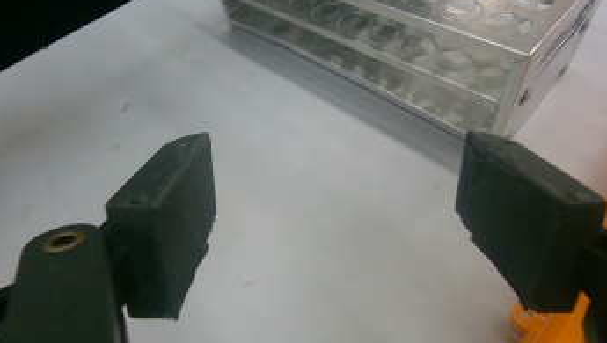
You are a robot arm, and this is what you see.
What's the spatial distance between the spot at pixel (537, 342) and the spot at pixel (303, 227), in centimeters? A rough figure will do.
12
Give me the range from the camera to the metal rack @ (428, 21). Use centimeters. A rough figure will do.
18
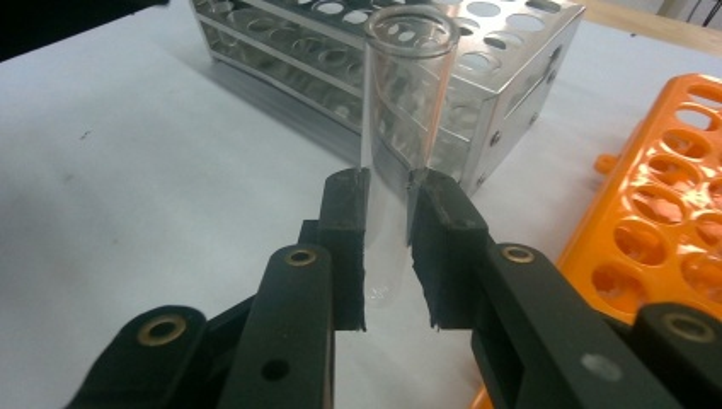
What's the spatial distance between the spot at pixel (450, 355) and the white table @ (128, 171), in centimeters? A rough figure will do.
22
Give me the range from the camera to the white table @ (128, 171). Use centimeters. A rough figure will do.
23
